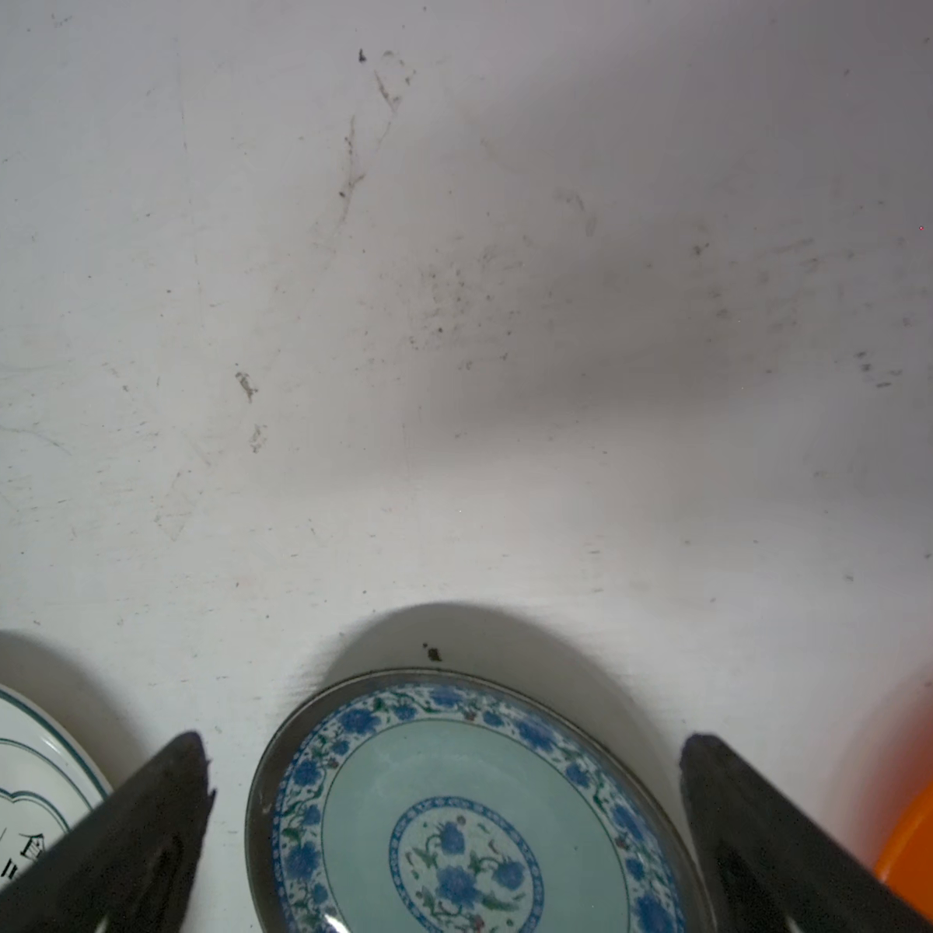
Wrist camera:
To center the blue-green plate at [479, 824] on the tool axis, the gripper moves 0.014 m right and 0.091 m down.
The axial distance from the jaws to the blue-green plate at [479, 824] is 0.044 m.
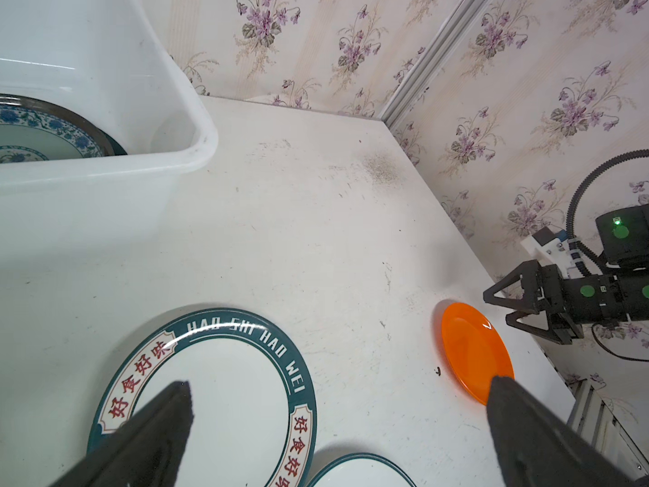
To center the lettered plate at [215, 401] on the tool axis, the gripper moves 0.114 m left and 0.171 m down.
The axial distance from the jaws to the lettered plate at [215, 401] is 0.114 m.
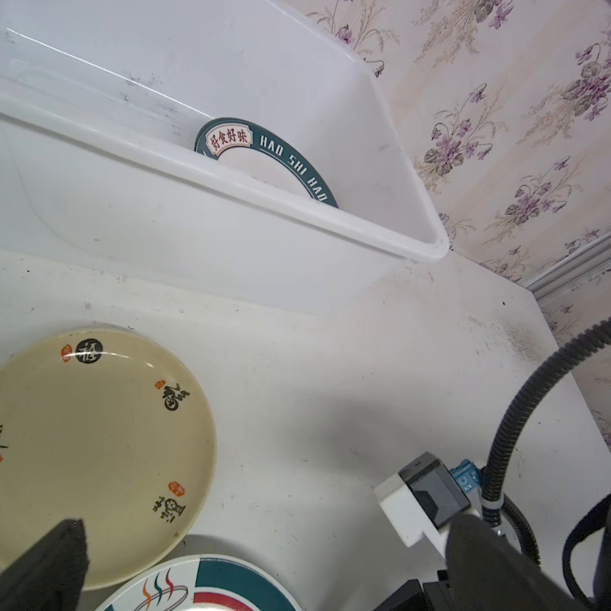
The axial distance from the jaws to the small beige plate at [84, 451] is 0.117 m.
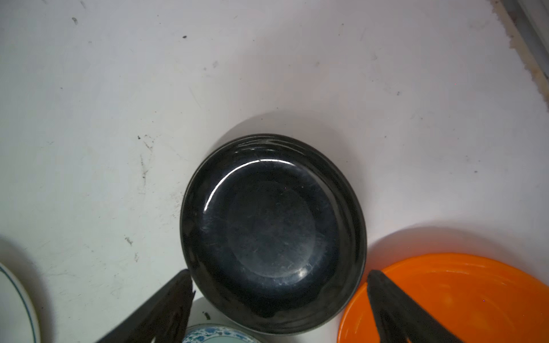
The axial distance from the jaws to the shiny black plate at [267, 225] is 0.067 m.
